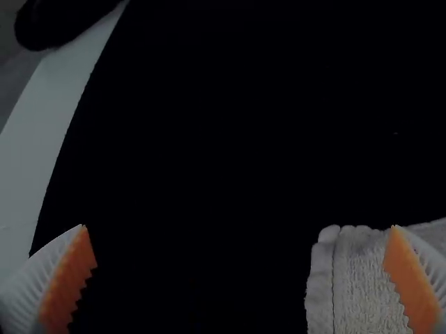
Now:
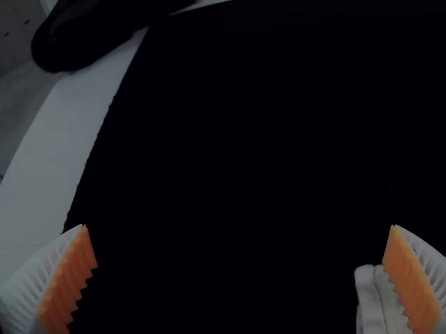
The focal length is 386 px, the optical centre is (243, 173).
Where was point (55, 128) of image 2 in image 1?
[38, 102]
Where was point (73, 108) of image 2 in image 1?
[57, 81]
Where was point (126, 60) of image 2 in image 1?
[110, 29]
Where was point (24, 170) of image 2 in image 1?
[8, 148]
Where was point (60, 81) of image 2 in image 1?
[44, 58]
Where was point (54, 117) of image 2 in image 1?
[38, 92]
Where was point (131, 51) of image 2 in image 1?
[115, 20]
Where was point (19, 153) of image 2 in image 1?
[3, 132]
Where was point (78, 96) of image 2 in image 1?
[62, 68]
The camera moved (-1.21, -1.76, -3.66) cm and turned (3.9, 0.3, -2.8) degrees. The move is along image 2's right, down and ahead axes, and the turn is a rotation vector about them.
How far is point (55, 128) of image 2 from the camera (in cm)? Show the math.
Same point in image 1: (38, 102)
Lens distortion: too large to triangulate
Estimated depth ≈ 55.3 cm
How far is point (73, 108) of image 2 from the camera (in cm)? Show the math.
Same point in image 1: (57, 81)
Lens distortion: too large to triangulate
Estimated depth ≈ 58.2 cm
